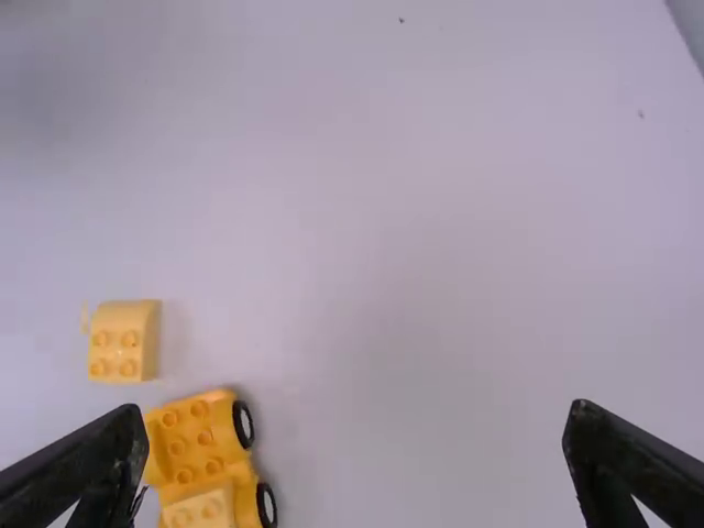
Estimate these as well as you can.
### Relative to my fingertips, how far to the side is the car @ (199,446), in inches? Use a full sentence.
Relative to the jaws, the side-to-side position of the car @ (199,446) is 3.4 in to the left.

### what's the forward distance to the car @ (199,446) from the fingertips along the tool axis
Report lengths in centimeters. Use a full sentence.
The forward distance from the fingertips along the gripper's pointing direction to the car @ (199,446) is 10.0 cm.

